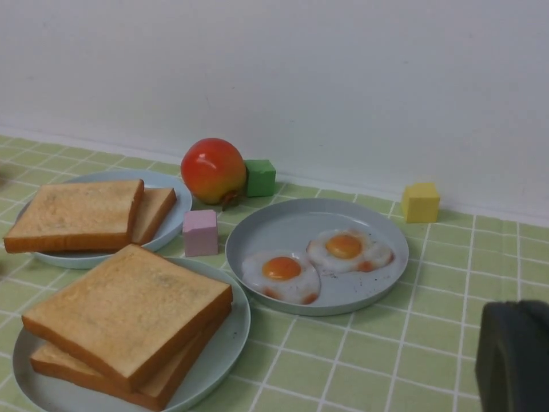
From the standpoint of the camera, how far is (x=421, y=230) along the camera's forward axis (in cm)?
58.5

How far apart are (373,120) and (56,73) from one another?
18.25 inches

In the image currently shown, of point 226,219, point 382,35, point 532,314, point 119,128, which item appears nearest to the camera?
point 532,314

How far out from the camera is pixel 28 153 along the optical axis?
794 mm

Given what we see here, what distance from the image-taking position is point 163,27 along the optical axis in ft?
2.190

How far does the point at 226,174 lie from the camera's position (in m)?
0.604

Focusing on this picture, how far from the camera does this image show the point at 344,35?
1.912 feet

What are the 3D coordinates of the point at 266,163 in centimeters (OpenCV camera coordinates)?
(-1.0, -5.3, 65.5)

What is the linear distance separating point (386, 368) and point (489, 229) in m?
0.250

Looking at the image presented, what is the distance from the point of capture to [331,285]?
50.2 cm

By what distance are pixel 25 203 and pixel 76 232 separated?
0.170m

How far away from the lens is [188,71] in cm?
68.6

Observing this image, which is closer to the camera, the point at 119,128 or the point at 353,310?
the point at 353,310

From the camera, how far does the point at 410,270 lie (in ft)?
1.717

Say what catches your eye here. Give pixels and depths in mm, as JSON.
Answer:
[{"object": "egg plate", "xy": [298, 220], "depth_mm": 603}]

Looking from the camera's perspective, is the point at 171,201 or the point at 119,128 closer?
the point at 171,201

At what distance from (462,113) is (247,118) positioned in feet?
0.890

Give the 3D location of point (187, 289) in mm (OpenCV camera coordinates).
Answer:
(-73, 71, 447)
